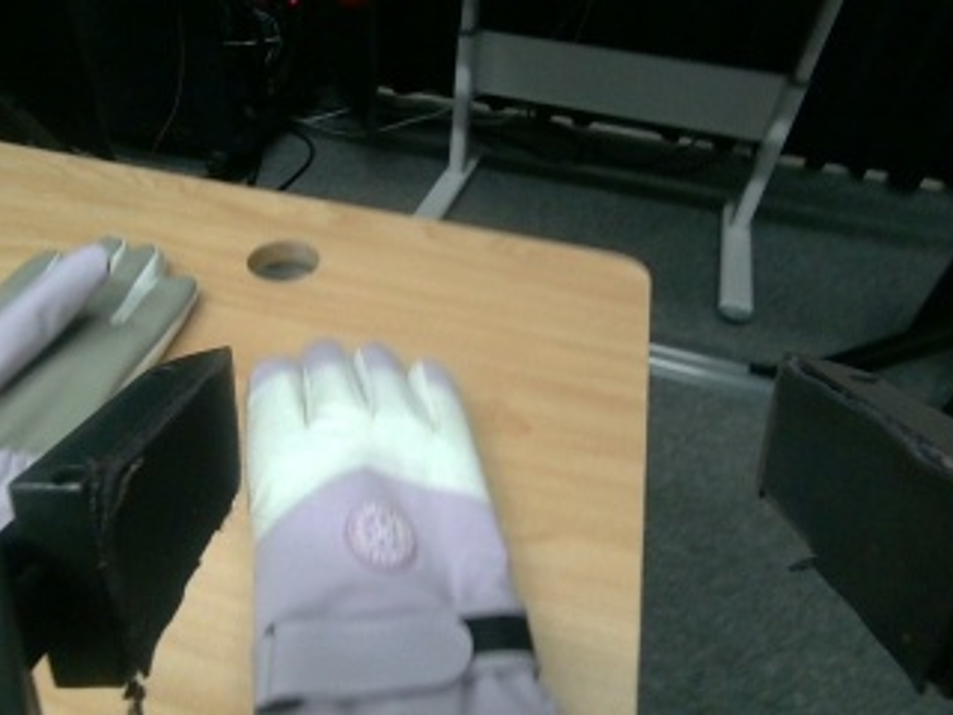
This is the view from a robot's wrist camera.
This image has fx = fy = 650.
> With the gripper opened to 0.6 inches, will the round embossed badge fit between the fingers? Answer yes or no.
No
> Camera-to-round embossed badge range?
10.0 inches
